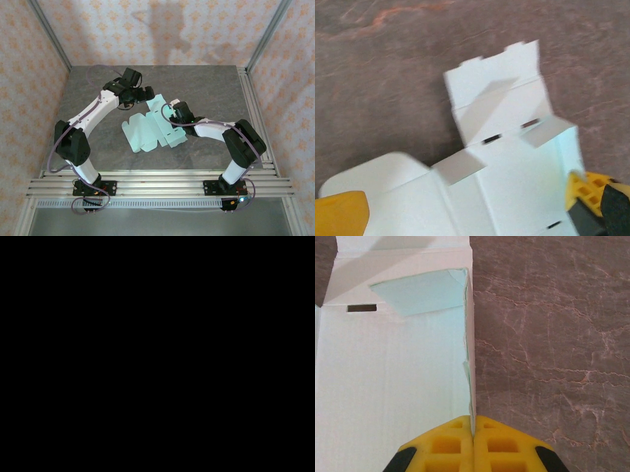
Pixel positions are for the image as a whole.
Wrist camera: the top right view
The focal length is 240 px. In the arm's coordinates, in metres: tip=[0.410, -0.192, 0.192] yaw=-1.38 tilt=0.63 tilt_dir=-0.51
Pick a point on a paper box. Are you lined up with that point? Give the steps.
Paper box: pixel (514, 174)
Where the gripper would land if it went straight down: (416, 145)
Offset right in the image ≈ 0.097 m
Offset up in the image ≈ -0.034 m
Image right, in the arm's axes = (cos(yaw), sin(yaw)) = (cos(-1.38), sin(-1.38)) = (0.190, -0.982)
Image up, in the arm's axes = (-sin(yaw), cos(yaw)) = (0.982, 0.190)
Move = offset right × image right + offset up × image up = 0.097 × (0.190, -0.982) + (-0.034) × (0.982, 0.190) = (-0.015, -0.102) m
New position = tip + move = (0.410, -0.192) + (-0.015, -0.102) = (0.395, -0.294) m
Distance to move = √((-0.015)² + (-0.102)²) = 0.103 m
Lined up (within 0.02 m)? 0.103 ≥ 0.02, so no
